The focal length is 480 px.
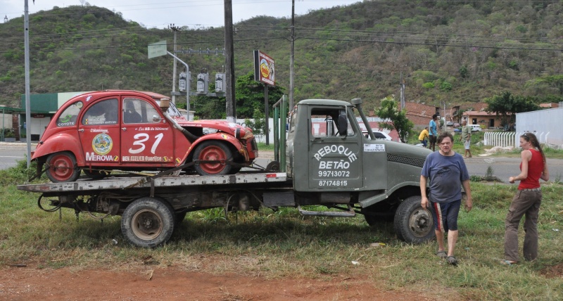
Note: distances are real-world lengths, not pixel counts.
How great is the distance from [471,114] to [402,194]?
182 ft

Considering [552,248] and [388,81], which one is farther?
[388,81]

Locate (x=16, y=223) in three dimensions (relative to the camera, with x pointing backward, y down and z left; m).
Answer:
(-8.38, 1.30, 4.67)

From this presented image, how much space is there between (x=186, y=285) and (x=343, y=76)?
61.7 m

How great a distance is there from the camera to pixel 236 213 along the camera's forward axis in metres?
8.55

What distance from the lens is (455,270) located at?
5.60 meters

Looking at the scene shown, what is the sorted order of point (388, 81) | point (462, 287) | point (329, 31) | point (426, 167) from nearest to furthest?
point (462, 287) → point (426, 167) → point (388, 81) → point (329, 31)

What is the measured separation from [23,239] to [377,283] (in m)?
5.38

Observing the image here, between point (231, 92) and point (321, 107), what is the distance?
16.1 feet

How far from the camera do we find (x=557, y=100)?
55000mm

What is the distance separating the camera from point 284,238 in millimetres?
7367

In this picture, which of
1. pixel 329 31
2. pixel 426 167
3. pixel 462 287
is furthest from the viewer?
pixel 329 31

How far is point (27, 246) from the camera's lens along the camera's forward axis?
6961 millimetres

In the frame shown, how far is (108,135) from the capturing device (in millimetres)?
7020

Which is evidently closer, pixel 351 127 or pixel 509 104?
pixel 351 127

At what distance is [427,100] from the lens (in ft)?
200

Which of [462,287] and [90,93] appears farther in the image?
[90,93]

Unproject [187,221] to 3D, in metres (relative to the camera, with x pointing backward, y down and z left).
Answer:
(-8.64, 1.28, 1.71)

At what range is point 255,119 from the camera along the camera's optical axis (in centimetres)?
3162

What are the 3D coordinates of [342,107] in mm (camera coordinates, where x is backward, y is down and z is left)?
(-6957, -623, -890)

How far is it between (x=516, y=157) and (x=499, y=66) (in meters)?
51.4

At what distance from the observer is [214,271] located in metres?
5.88

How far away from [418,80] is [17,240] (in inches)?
2503
